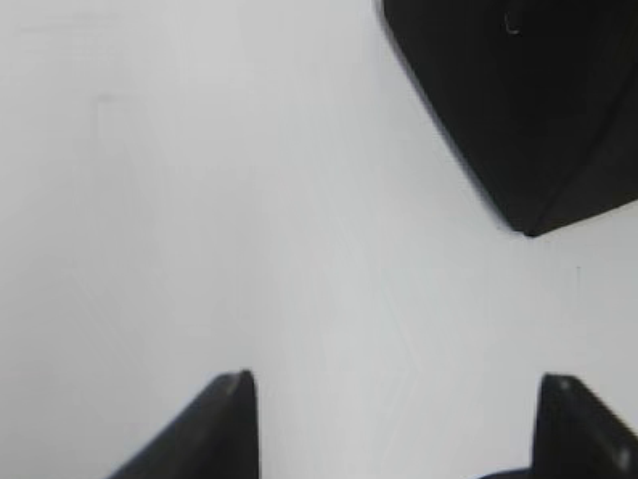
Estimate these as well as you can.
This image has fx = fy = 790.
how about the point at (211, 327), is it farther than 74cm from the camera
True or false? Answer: false
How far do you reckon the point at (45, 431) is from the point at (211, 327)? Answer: 7.4cm
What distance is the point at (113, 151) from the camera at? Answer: 36.8cm
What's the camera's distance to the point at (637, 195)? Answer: 36.5cm
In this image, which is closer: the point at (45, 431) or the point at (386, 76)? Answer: the point at (45, 431)
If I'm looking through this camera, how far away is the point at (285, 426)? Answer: 32.5cm
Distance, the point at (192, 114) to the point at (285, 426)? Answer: 15.3cm
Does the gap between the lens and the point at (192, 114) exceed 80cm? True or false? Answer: false
